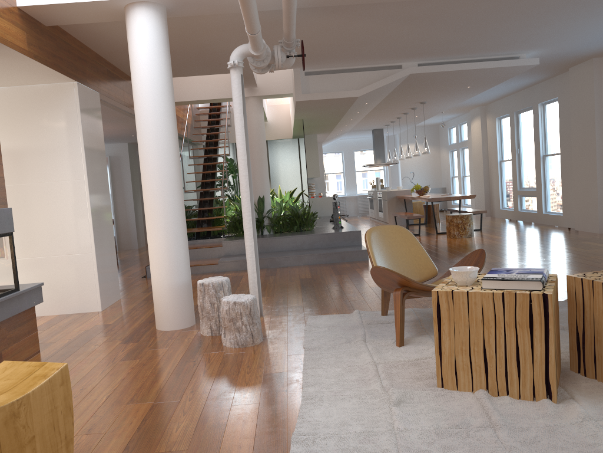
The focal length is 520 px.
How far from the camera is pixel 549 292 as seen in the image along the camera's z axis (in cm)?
240

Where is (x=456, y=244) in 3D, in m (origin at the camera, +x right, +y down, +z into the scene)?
(2.45, 0.28, 8.23)

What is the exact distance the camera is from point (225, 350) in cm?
364

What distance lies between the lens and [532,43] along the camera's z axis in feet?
22.2

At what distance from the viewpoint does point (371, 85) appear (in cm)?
721

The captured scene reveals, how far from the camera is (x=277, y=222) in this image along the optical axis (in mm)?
8545

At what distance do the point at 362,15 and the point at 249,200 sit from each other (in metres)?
2.23

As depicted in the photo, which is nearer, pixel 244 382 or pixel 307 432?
pixel 307 432

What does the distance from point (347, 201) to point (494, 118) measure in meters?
6.13

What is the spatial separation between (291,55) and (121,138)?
6.99m

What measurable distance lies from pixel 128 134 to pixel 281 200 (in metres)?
3.62

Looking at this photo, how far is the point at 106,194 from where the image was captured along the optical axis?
5.67 m

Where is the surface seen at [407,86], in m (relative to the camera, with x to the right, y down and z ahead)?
(1.66, -2.19, 8.18)

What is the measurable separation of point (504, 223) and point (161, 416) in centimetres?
970

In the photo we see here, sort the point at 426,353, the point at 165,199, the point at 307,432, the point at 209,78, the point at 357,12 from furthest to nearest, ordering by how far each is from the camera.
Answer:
the point at 209,78 > the point at 357,12 > the point at 165,199 > the point at 426,353 > the point at 307,432

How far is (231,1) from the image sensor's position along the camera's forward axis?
4.24 m

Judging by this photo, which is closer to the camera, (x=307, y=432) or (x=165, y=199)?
(x=307, y=432)

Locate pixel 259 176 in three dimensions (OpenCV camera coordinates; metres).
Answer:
(-0.68, -0.80, 8.39)

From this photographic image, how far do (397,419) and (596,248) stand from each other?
18.6ft

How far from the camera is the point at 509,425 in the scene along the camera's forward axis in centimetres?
221

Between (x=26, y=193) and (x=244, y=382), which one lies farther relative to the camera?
(x=26, y=193)

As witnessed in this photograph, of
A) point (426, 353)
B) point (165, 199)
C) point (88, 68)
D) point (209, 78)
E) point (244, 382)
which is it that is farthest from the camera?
point (209, 78)

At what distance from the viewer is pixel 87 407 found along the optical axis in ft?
9.20
